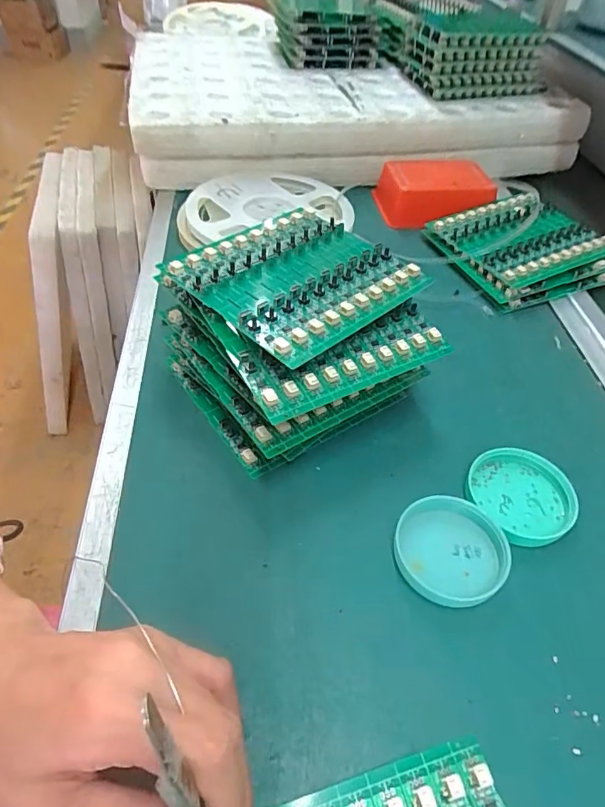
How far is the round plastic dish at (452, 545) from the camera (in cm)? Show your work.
Endpoints: (393, 551), (511, 551)
Real span: about 6.9 cm
Apparent span = 511 - 393 = 118 px
Focal length: about 500 px
Depth = focal length * real span / apparent span = 500 * 6.9 / 118 = 29.2 cm
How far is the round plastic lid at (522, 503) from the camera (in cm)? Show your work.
Endpoints: (467, 497), (577, 497)
Real span: about 7.2 cm
Apparent span = 577 - 467 = 110 px
Depth = focal length * real span / apparent span = 500 * 7.2 / 110 = 32.7 cm
